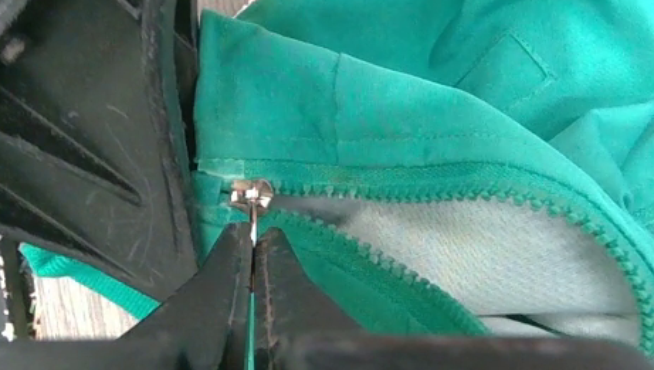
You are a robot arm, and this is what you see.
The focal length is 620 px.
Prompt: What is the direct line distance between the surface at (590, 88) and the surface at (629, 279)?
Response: about 6.6cm

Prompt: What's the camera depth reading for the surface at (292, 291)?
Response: about 10.0cm

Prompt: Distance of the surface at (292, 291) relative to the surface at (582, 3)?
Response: about 14.6cm

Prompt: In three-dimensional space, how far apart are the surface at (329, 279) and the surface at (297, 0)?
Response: about 10.1cm

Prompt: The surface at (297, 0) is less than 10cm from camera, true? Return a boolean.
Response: false

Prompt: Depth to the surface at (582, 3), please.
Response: about 19.5cm

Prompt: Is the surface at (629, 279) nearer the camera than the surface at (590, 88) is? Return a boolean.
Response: true

